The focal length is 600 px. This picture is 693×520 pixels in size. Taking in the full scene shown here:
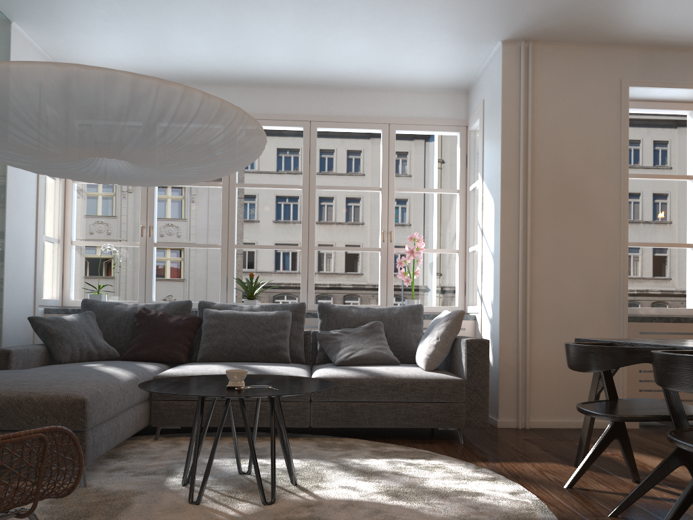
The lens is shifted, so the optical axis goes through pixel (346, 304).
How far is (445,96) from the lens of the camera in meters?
5.28

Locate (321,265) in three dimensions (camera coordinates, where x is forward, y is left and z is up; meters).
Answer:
(59.82, 2.54, 3.92)

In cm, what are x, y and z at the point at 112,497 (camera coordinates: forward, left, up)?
(246, 96, -79)

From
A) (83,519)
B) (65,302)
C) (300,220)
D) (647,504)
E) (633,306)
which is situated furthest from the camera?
(300,220)

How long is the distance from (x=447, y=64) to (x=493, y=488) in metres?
3.43

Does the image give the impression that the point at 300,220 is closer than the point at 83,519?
No

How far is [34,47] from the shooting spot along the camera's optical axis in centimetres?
451

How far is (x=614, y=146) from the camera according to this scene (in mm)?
4367

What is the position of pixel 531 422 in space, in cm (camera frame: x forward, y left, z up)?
(428, -132, -84)

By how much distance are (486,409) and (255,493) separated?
171 cm

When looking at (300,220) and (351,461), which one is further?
(300,220)

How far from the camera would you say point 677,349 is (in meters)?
2.31

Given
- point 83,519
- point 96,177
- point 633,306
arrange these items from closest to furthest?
point 83,519 → point 96,177 → point 633,306

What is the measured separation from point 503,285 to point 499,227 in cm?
43

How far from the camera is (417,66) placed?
4.79m

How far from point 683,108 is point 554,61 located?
117 centimetres

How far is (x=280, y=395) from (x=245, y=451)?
1242 millimetres

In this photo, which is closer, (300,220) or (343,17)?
(343,17)

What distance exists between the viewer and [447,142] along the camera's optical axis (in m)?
55.0

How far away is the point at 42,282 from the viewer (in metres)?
34.3

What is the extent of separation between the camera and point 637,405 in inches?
103

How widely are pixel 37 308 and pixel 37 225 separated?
0.63 metres

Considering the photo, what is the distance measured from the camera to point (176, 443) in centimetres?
352
